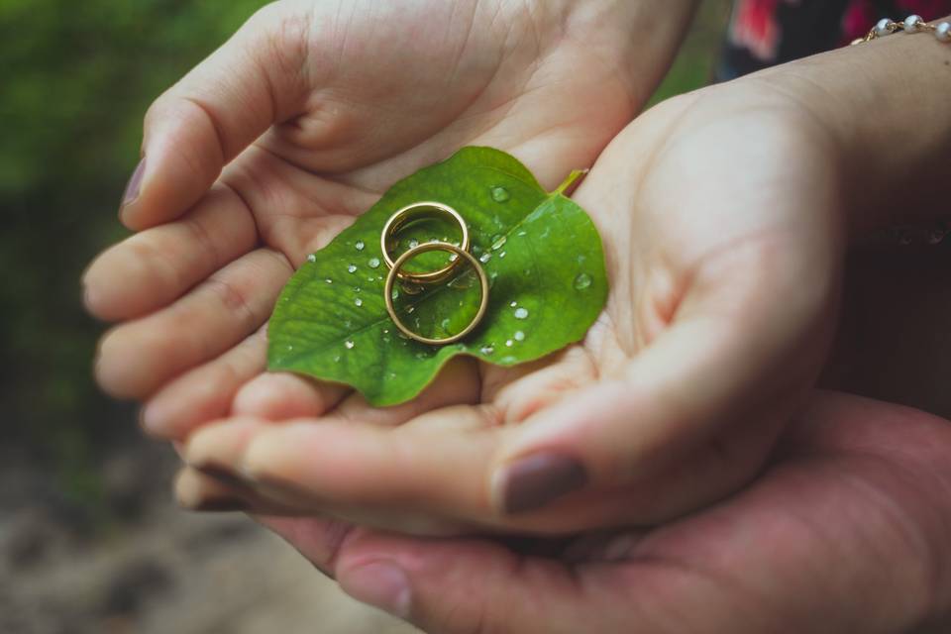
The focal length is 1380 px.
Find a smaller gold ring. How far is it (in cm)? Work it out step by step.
Location: (423, 251)
Edge pixels: (386, 283), (487, 298)
Size in pixels = sqrt((487 - 386)^2 + (298 - 283)^2) = 102 px
Actual size: about 2.0 cm
Depth = focal length * actual size / size in pixels = 1380 * 2.0 / 102 = 27.1 cm
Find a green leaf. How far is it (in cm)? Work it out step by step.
Location: (509, 252)
Edge pixels: (268, 350), (592, 228)
Size in pixels = sqrt((592 - 268)^2 + (350 - 228)^2) = 346 px
Actual size: about 6.8 cm
Depth = focal length * actual size / size in pixels = 1380 * 6.8 / 346 = 27.1 cm
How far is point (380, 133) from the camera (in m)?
0.299
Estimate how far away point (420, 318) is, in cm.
27.8
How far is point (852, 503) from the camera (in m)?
0.239
